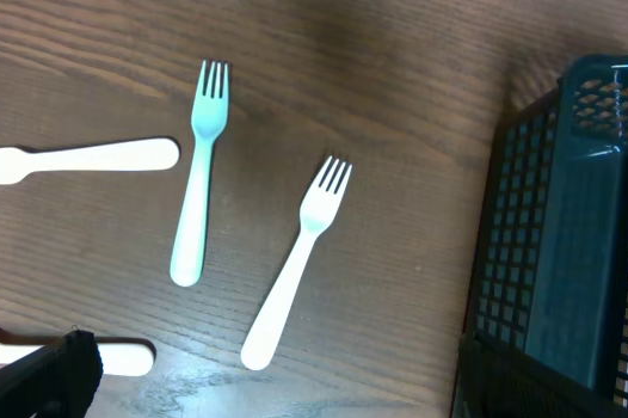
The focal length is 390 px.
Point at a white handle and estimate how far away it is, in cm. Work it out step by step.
Location: (263, 338)
Endpoints: (250, 369), (305, 231)
Apparent size = sqrt((305 - 250)^2 + (369 - 231)^2) = 149 px
True size ≈ 10.7 cm
Distance = focal length * true size / apparent size = 390 * 10.7 / 149 = 28.0 cm
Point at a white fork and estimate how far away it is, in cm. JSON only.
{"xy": [2, 165], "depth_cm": 27.5}
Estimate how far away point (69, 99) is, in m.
0.282
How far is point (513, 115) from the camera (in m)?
0.296
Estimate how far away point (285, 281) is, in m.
0.282
